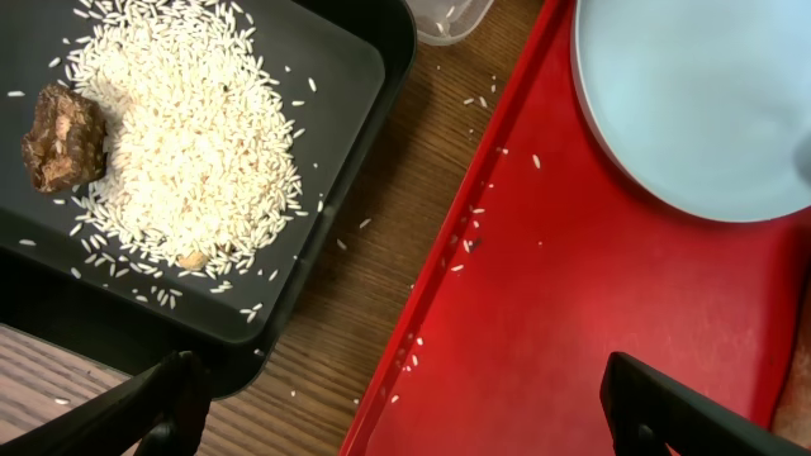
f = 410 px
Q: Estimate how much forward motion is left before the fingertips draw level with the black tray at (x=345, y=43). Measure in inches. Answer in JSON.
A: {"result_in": 6.0}
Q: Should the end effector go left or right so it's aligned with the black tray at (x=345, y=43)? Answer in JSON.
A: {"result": "left"}
